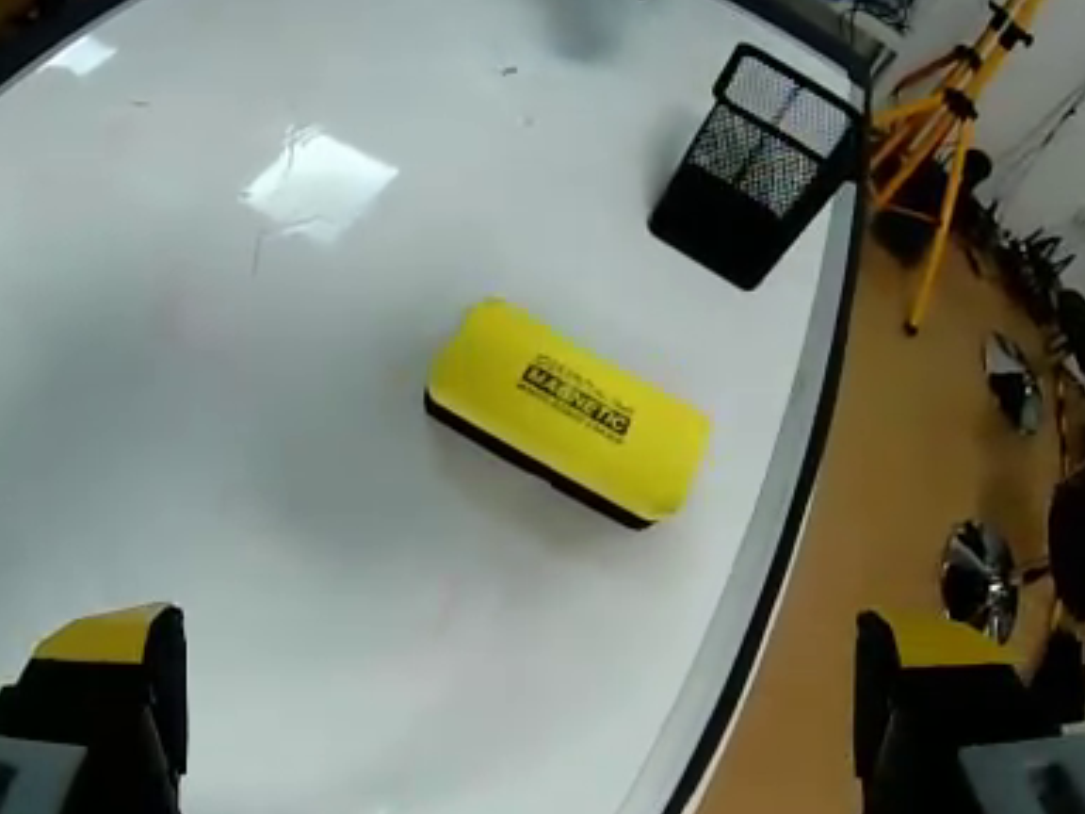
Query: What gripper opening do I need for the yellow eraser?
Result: About 5.2 cm.
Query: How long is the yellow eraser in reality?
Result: About 10.9 cm.
